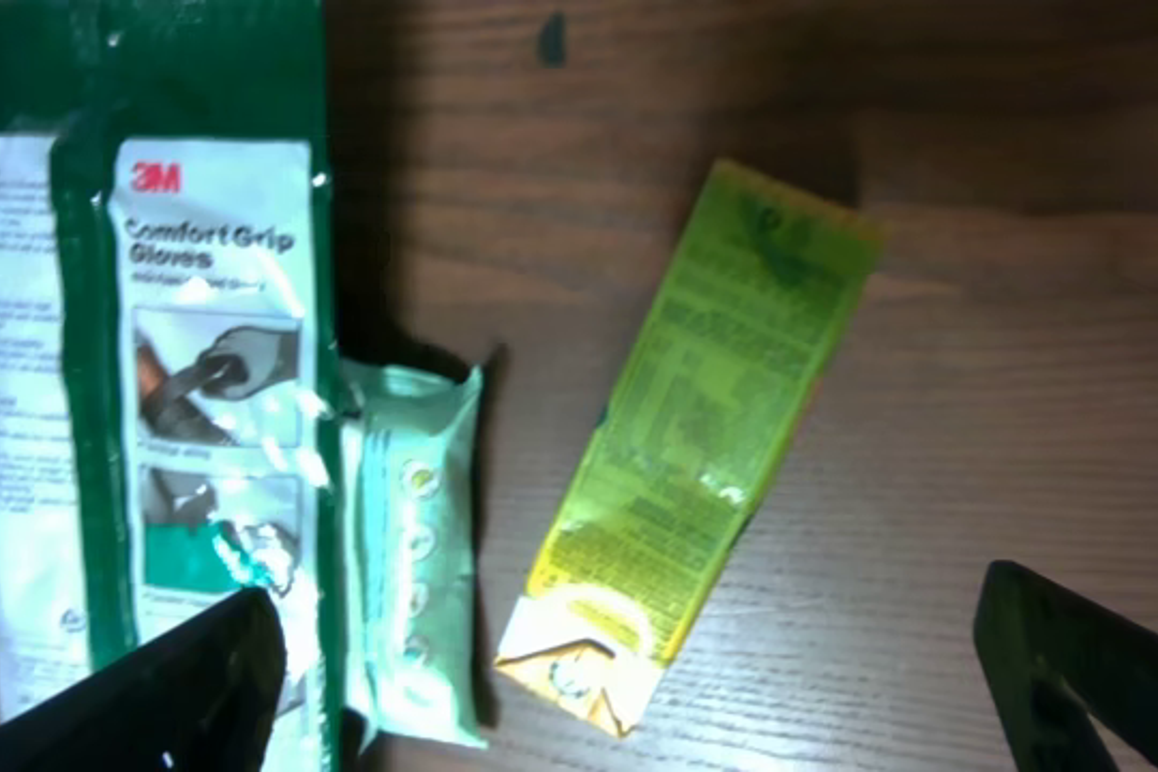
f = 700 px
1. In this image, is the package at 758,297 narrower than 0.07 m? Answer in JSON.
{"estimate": true}
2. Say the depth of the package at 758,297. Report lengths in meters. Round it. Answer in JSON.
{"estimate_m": 0.15}
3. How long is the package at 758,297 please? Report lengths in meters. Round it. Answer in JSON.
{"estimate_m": 0.13}
